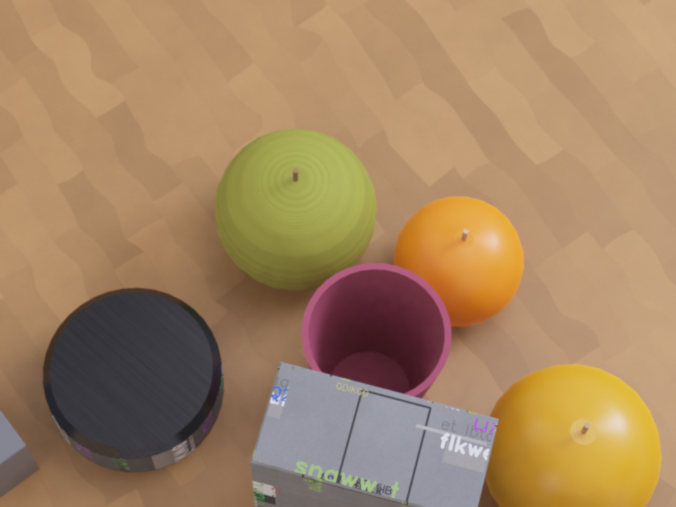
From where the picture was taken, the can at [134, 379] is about 786 mm away.
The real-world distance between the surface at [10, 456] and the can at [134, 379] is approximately 67 mm.
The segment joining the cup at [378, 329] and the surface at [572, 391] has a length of 104 mm.
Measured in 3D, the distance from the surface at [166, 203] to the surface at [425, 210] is 140 mm.
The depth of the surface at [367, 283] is 759 mm.
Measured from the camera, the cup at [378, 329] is 802 mm away.
